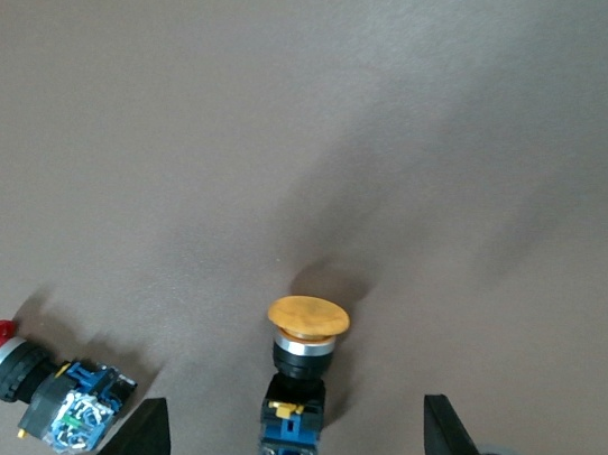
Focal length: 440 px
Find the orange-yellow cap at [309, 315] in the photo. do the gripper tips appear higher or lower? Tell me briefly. In the photo, the gripper tips appear lower than the orange-yellow cap at [309, 315].
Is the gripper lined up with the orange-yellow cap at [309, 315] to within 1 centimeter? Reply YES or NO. NO.
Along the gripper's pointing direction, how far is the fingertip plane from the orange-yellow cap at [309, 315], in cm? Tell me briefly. The approach-axis offset between the TCP and the orange-yellow cap at [309, 315] is 3.8 centimeters.
